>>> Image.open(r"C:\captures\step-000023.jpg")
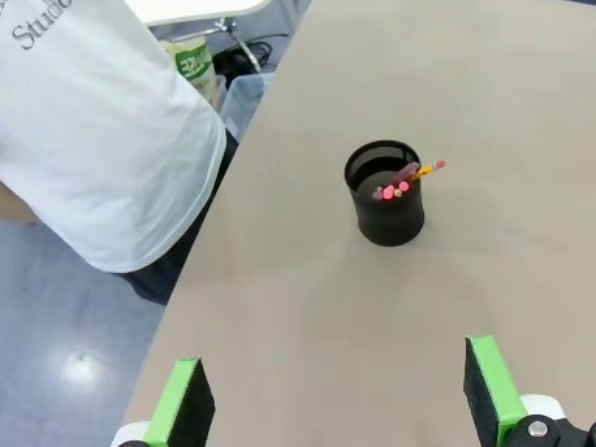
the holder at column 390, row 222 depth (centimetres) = 51.0
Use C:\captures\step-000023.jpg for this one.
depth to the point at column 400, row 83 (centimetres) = 69.2
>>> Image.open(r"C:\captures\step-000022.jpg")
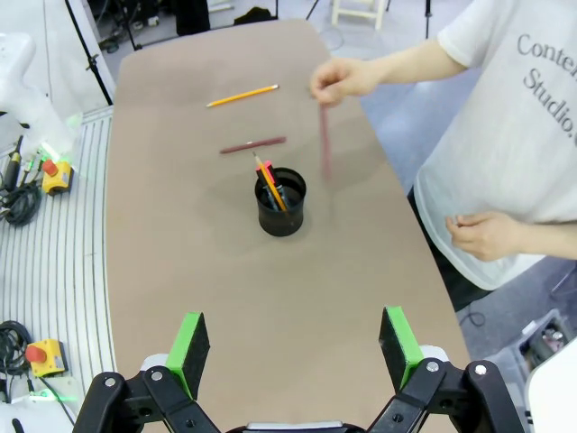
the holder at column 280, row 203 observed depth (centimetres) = 53.5
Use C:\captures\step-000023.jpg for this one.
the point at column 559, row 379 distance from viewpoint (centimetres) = 42.4
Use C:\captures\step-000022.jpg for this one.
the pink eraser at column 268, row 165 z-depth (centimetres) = 51.7
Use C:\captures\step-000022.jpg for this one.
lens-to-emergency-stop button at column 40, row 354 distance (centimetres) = 51.1
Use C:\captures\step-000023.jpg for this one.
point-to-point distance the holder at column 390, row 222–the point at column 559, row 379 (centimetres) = 25.4
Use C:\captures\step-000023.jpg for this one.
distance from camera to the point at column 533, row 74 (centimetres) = 63.9
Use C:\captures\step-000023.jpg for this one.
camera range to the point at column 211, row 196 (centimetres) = 85.5
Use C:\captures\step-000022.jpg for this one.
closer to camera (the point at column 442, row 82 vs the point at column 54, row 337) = point at column 54, row 337
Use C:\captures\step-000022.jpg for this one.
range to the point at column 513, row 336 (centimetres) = 135.4
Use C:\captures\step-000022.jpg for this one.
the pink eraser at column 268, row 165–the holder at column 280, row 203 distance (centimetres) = 6.5
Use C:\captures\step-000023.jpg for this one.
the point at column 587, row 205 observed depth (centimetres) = 51.2
